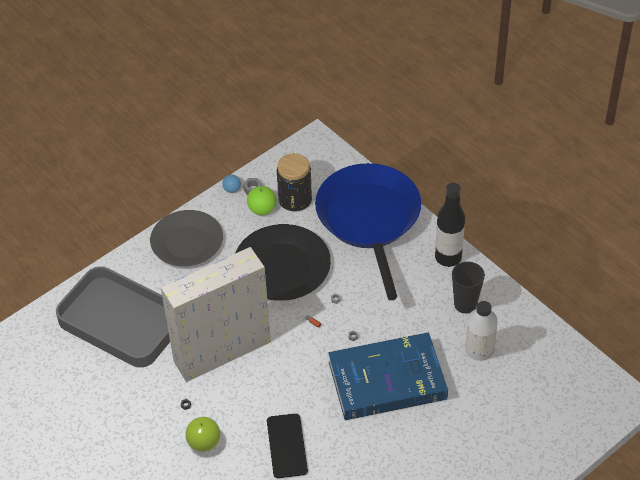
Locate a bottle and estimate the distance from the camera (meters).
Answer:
(481, 332), 3.002 meters

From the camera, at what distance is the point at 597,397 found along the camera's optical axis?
3.017m

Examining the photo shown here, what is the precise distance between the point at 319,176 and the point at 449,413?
70.7cm

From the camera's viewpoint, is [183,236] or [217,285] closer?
[217,285]

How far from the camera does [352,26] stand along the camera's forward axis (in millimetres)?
4885

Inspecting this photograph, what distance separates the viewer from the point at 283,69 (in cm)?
476.3

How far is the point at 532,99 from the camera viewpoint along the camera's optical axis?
15.263 ft

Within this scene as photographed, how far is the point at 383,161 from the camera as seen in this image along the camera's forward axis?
4.499 metres

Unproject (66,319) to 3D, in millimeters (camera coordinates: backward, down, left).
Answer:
(-3169, 172, 549)

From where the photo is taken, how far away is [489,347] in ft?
10.009

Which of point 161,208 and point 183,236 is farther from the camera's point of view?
point 161,208

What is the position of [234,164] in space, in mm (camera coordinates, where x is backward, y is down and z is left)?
(-4505, -232, 263)

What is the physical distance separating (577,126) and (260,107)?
3.279ft

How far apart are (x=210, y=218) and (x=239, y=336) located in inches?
14.96

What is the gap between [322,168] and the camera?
11.264 feet

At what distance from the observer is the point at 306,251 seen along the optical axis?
327.0 cm

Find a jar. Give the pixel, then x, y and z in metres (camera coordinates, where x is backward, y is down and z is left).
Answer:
[294, 182], at (-3.269, -0.128, 0.057)

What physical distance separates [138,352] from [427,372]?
61.5 cm
